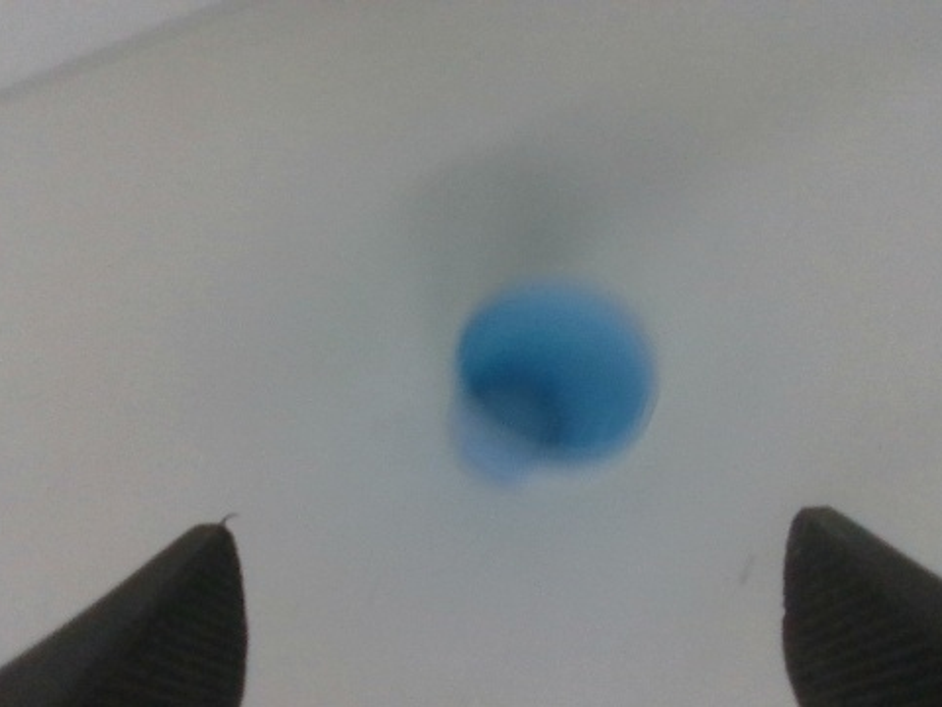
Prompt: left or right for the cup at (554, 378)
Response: right

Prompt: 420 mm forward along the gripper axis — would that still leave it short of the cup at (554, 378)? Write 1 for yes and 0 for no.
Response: 0

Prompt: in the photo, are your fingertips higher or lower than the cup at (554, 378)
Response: lower

